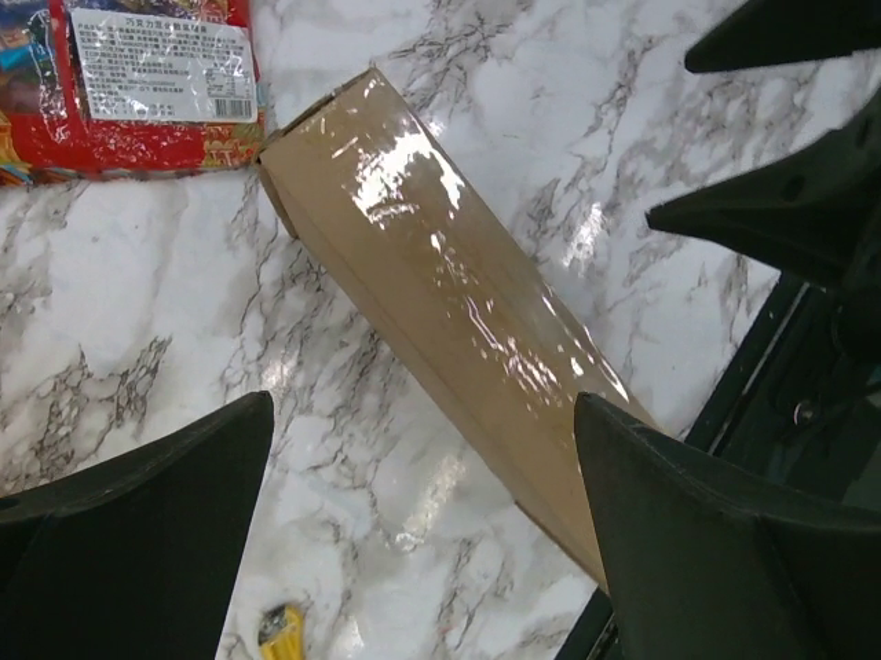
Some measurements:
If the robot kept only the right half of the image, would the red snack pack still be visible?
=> no
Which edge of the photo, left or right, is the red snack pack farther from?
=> right
